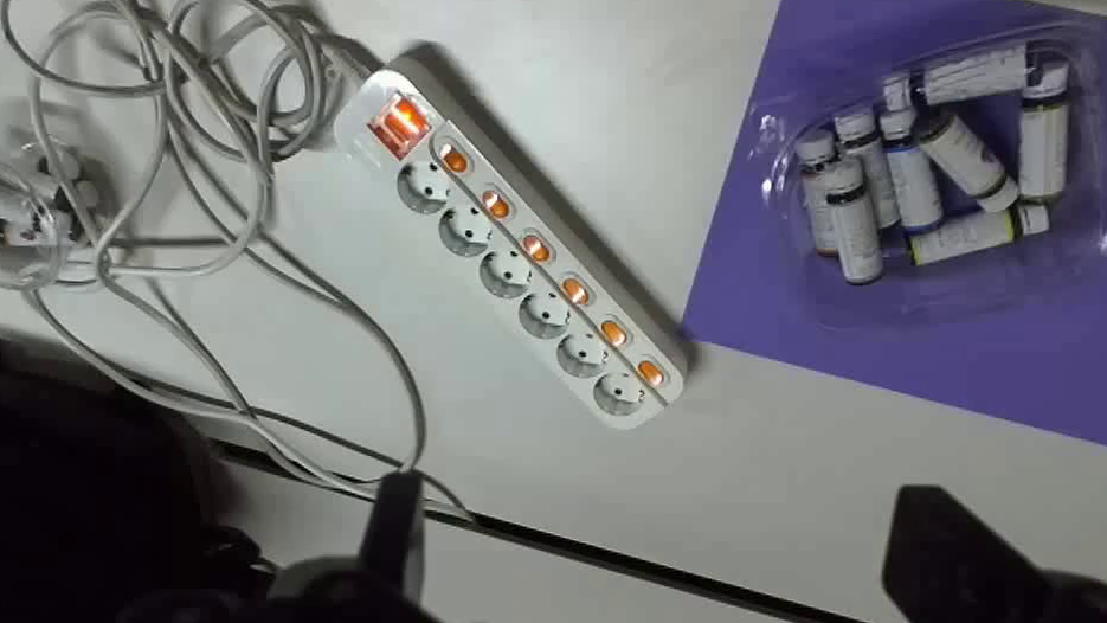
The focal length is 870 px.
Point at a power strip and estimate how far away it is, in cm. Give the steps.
Position in the image: (406, 132)
Endpoints: (361, 88), (657, 411)
Apparent span = sqrt((657 - 361)^2 + (411 - 88)^2) = 438 px
Actual span ≈ 31.2 cm
Distance from the camera = focal length * actual span / apparent span = 870 * 31.2 / 438 = 62.0 cm
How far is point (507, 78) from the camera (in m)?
0.587
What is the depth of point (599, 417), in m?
0.723
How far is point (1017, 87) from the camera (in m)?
0.483
